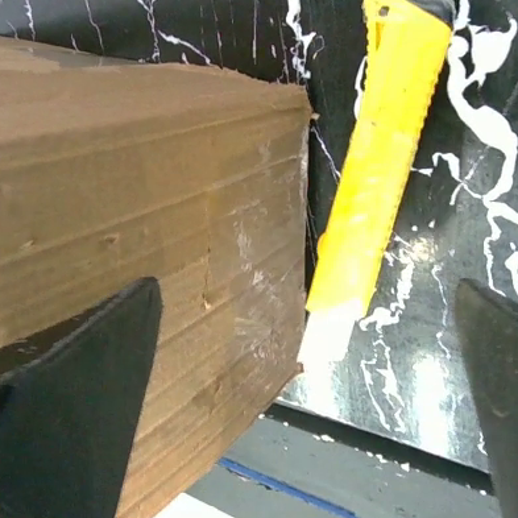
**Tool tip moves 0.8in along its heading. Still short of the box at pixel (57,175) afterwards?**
No

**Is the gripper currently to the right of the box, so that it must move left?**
Yes

